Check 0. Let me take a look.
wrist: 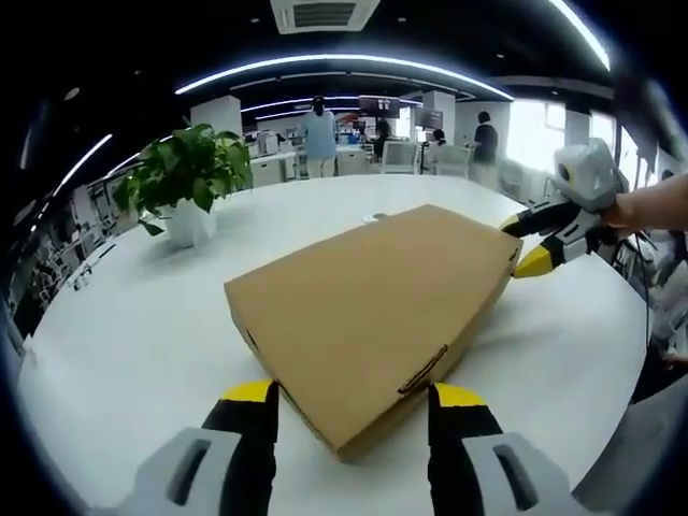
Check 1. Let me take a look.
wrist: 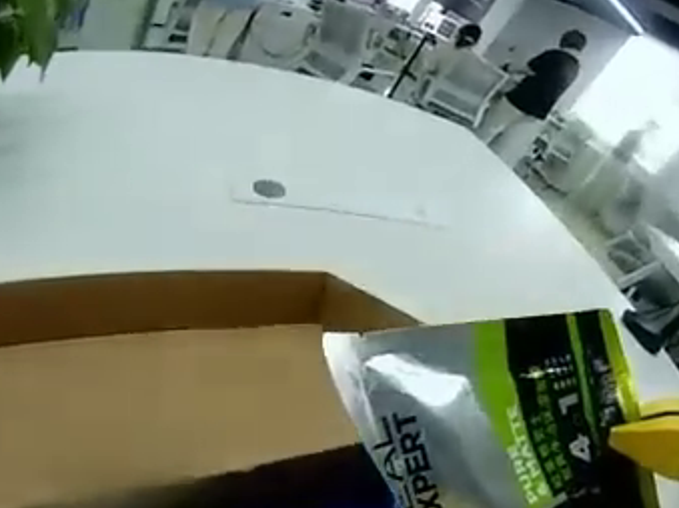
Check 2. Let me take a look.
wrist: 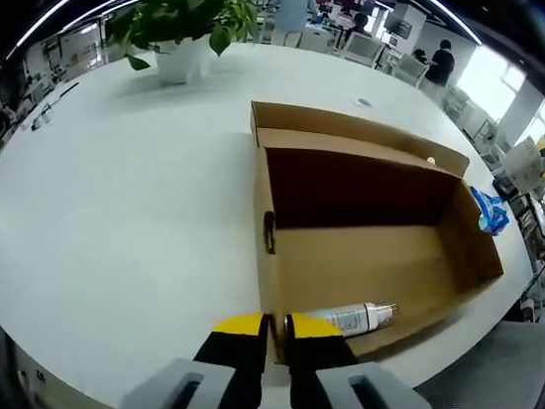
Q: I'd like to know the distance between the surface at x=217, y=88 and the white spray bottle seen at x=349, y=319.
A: 0.487 meters
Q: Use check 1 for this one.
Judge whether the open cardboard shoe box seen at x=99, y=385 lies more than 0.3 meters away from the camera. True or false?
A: false
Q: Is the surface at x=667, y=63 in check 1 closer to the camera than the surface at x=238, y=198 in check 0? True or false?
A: false
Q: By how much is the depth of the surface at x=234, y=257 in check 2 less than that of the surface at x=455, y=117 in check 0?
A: 4.239 meters
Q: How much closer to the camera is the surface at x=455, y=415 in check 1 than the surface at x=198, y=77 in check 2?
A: 0.312 meters
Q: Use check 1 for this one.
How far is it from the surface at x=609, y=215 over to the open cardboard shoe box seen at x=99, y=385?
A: 4.846 meters
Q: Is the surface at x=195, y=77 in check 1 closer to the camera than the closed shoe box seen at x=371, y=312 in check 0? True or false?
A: false
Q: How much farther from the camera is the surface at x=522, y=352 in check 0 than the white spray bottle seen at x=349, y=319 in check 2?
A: 0.054 meters
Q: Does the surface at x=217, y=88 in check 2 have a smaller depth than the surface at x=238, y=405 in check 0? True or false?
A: false
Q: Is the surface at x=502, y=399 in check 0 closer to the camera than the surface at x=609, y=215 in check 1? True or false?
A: true
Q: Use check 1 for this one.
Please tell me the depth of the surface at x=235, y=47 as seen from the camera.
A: 2.562 meters
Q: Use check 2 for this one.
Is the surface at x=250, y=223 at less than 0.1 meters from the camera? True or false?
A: false
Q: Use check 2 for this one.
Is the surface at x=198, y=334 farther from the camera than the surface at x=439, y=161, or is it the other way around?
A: the surface at x=439, y=161
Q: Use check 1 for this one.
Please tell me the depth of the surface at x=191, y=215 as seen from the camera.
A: 0.404 meters
